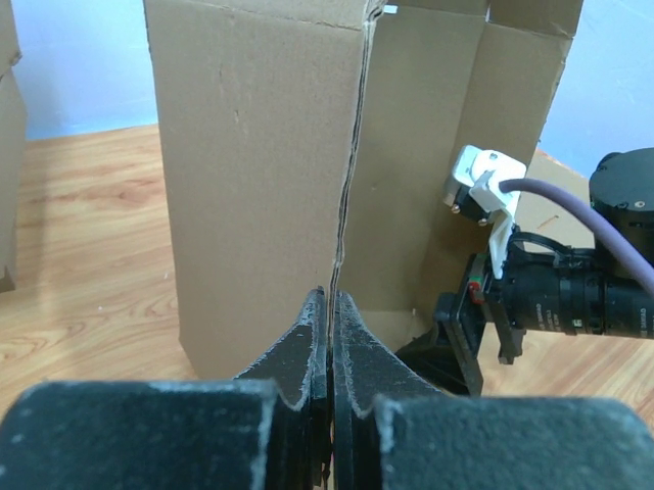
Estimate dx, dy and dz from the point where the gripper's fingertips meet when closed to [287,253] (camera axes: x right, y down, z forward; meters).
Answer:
(-0.017, -0.015, 0.026)

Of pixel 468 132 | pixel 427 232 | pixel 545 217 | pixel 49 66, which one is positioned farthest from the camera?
pixel 545 217

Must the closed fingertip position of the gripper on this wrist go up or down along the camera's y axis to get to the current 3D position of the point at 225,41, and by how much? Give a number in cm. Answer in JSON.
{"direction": "up", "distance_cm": 9.4}

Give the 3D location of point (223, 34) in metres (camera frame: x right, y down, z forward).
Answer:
(-0.038, -0.077, 0.162)

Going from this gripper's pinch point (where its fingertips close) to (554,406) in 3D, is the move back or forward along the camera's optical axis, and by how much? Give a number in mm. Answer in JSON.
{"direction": "back", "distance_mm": 116}

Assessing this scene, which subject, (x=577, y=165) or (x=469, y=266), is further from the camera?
(x=577, y=165)

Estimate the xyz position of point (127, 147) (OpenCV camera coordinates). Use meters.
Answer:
(-0.263, -0.128, 0.584)

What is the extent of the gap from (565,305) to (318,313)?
8.74 inches

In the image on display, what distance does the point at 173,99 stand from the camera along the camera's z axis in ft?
0.690

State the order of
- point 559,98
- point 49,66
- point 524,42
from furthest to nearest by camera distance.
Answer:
point 559,98 > point 49,66 > point 524,42

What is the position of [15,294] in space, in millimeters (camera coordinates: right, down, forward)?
(-273, 44, 388)

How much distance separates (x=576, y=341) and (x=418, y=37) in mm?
344

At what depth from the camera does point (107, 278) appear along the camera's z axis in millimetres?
417

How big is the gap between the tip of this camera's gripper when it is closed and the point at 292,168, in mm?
48

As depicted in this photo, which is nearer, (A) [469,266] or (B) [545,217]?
(A) [469,266]

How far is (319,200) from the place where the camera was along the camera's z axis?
0.150 metres

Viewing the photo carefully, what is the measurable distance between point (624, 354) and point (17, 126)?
2.147 feet

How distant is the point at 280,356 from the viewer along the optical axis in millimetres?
91

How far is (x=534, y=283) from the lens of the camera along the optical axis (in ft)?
0.936

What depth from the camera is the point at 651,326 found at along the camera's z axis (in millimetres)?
257

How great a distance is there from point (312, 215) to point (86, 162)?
494mm

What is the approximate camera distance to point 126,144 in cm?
58.9

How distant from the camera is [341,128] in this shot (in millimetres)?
133

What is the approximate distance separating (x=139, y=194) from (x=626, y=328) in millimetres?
486

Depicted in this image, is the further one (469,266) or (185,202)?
(469,266)

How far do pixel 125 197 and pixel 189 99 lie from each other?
35.3 centimetres

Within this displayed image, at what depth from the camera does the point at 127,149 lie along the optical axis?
581mm
